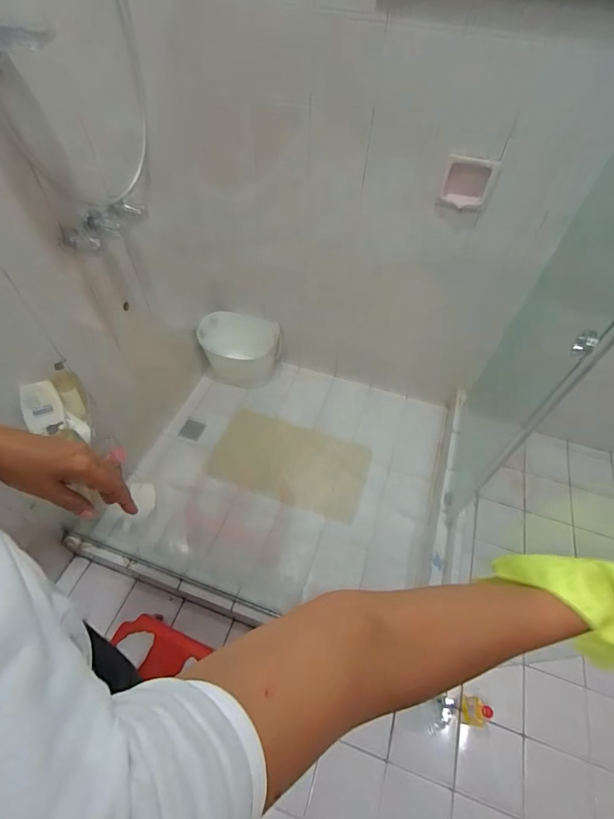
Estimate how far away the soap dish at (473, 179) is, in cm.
126.0
